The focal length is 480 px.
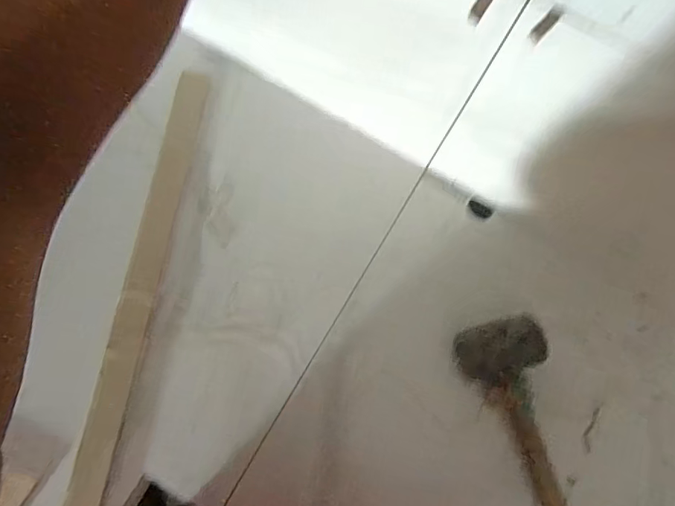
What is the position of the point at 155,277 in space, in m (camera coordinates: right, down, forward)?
(-0.221, 0.029, 0.572)

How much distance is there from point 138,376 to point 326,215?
0.985ft

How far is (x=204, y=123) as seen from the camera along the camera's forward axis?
63.1 centimetres

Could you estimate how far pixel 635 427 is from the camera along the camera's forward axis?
1.875 feet

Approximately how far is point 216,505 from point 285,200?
37.1cm

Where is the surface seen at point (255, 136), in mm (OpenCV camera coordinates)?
(-110, -155, 635)

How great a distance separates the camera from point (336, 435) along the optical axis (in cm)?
56.6

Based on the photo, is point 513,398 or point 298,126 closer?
point 513,398

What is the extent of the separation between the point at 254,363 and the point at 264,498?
15.2cm

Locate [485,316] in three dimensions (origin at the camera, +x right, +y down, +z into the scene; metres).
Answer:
(0.182, 0.079, 0.595)

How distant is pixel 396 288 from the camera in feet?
1.983

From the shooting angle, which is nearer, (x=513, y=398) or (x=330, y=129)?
(x=513, y=398)

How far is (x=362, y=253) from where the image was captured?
60.6 centimetres

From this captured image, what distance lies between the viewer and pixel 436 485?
1.828 ft

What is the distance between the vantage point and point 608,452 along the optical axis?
564mm

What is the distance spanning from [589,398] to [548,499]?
0.126 metres

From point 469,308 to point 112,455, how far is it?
0.455m

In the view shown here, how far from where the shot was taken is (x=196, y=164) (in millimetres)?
618

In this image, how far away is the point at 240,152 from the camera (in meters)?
0.627

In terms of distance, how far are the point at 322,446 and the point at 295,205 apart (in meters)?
0.299
